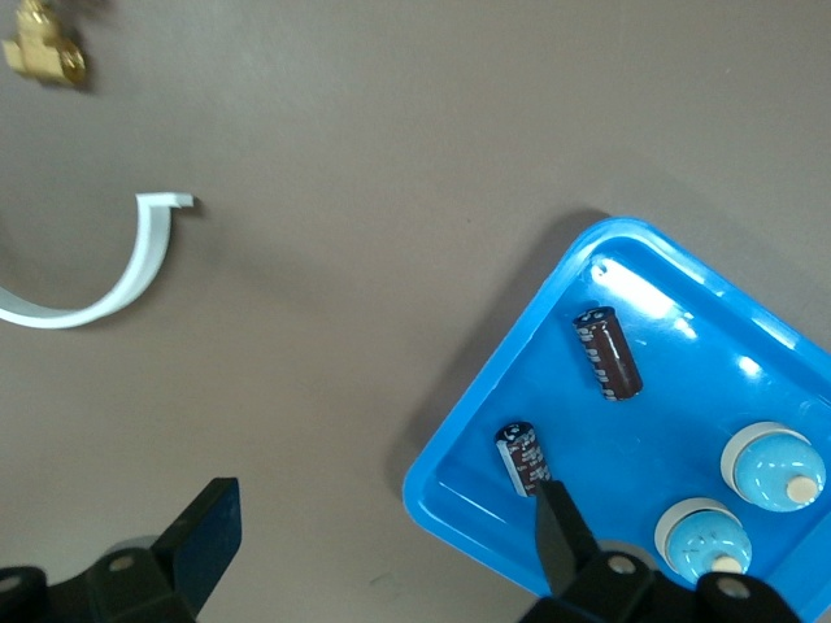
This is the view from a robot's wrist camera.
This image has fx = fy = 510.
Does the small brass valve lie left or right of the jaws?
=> left
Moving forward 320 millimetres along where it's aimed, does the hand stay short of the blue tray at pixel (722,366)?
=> no
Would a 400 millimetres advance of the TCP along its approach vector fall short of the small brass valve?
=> no
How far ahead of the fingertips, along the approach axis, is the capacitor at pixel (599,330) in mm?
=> 177 millimetres
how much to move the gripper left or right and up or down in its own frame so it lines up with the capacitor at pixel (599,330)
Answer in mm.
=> right: 131 millimetres, then up: 38 millimetres
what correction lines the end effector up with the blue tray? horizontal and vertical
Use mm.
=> right: 235 millimetres, then up: 7 millimetres
